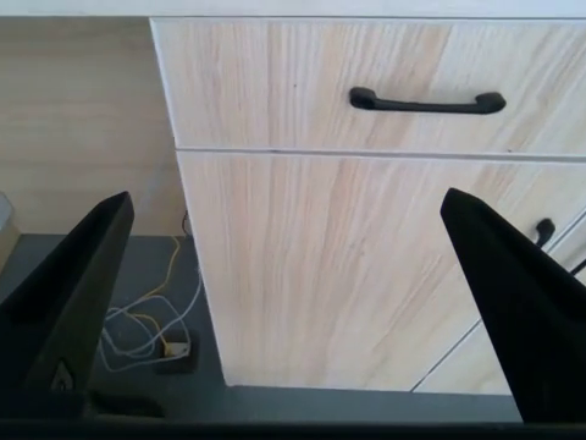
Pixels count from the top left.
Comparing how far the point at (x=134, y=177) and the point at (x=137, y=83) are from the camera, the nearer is the point at (x=137, y=83).
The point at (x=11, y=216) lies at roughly 4 ft from the camera.
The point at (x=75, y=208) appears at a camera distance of 4 ft.
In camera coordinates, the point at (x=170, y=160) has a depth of 4 ft.
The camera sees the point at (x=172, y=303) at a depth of 4 ft.
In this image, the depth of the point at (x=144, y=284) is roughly 4 ft.
